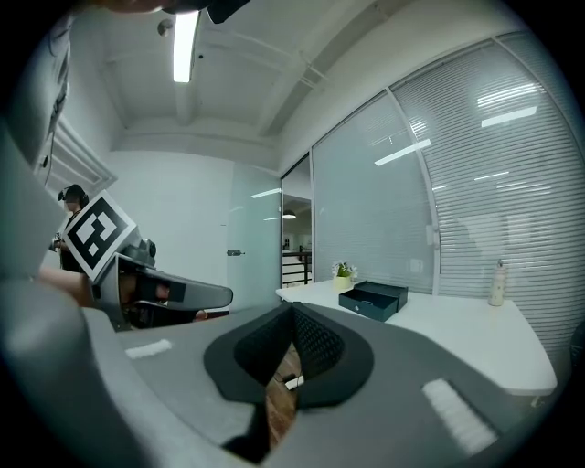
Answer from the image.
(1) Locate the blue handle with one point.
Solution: Not in this picture.
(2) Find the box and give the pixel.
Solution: <373, 299>
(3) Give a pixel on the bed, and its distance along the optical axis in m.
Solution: No bed in view.
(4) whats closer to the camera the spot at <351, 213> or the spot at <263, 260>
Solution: The spot at <351, 213>.
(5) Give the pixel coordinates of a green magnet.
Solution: Green magnet not found.
